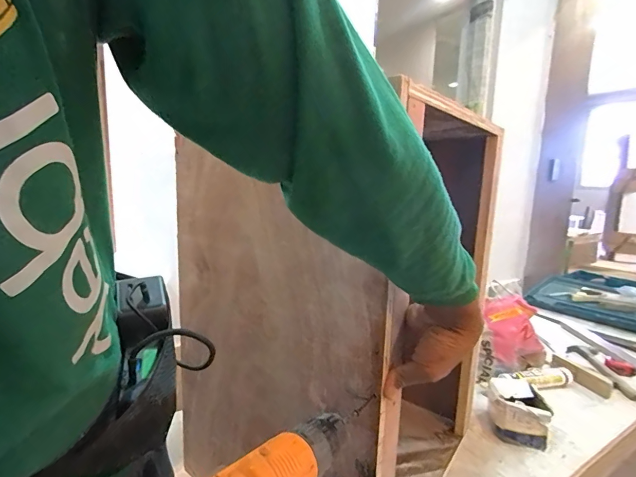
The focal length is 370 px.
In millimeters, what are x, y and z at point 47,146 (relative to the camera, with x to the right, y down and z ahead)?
(-123, -42, 153)

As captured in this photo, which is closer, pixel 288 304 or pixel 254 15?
pixel 254 15

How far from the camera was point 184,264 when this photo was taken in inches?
25.38

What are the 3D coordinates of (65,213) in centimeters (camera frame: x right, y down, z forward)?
(-12.7, -1.3, 16.9)

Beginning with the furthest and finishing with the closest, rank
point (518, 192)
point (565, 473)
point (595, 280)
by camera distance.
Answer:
point (518, 192) > point (595, 280) > point (565, 473)

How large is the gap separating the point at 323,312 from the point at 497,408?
2.111ft

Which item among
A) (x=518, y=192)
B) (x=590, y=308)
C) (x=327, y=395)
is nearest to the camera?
(x=327, y=395)

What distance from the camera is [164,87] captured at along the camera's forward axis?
20.1 centimetres

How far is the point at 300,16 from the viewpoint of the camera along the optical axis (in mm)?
189

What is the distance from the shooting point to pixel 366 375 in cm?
45.4

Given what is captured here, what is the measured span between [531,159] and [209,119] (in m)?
2.118

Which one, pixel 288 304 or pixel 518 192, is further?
pixel 518 192

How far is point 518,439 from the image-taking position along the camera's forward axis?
2.825 feet

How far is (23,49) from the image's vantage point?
0.436 ft

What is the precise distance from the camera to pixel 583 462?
2.774ft

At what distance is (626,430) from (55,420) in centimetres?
119.0

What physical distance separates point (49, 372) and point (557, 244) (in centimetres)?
234.5

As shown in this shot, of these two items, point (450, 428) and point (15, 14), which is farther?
point (450, 428)

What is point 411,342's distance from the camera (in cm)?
46.9

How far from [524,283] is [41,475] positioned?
224.9cm

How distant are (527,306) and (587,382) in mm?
248

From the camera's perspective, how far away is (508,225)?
2067 mm

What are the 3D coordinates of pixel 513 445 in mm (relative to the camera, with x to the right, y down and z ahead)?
(423, 456, 863)
